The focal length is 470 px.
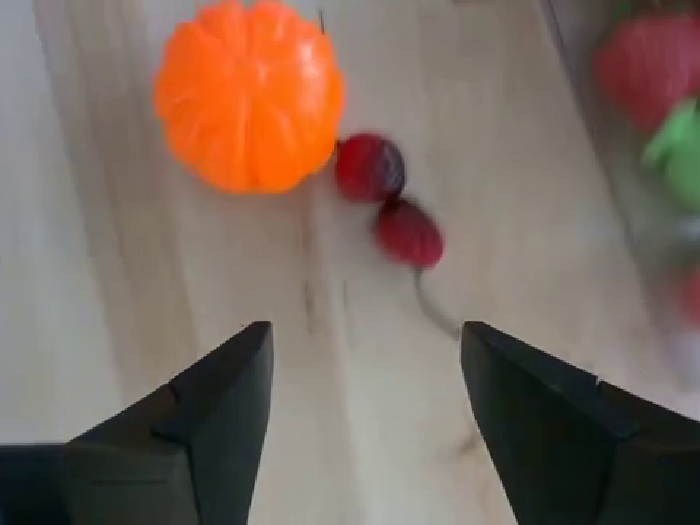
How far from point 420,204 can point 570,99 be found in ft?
0.221

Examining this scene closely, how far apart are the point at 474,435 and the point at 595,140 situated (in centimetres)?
11.4

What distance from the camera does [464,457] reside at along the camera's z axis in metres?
0.170

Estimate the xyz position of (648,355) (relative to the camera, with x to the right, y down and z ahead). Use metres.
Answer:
(0.112, 0.035, 0.182)

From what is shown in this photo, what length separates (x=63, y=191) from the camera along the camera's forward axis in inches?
5.52

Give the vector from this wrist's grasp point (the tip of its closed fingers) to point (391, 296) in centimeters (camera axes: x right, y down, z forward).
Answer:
(0.7, -0.7, 5.2)

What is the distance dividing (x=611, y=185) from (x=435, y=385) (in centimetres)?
9.7

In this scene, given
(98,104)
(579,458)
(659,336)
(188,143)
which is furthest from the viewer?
(659,336)

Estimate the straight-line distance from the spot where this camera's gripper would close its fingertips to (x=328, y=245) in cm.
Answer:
5.5

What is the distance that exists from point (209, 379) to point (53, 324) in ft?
0.312

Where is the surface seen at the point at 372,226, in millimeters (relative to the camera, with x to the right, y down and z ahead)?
(7, -12, 159)

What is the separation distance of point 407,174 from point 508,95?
0.046m

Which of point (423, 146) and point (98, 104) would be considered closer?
point (98, 104)

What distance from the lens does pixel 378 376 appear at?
0.532 ft

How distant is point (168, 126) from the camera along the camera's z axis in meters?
0.121

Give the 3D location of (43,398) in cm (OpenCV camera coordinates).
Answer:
(-9.4, 4.2, 14.2)

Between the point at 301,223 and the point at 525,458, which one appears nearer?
the point at 525,458

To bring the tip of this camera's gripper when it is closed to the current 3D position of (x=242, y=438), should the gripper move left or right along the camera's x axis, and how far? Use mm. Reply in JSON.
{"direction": "left", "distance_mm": 25}

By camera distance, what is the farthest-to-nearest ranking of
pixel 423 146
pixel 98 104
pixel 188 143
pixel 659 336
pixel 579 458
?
pixel 659 336 > pixel 423 146 > pixel 98 104 > pixel 188 143 > pixel 579 458

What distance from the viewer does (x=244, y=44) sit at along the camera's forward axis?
0.116 meters

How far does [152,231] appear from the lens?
14.6 cm

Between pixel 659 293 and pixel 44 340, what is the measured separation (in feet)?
0.700

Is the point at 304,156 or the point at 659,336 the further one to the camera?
the point at 659,336

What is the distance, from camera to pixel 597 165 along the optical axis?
0.570 ft

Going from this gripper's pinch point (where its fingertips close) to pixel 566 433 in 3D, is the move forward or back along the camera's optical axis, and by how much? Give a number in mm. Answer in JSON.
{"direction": "back", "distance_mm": 39}

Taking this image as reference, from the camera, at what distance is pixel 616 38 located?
0.156 m

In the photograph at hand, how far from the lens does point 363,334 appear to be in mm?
161
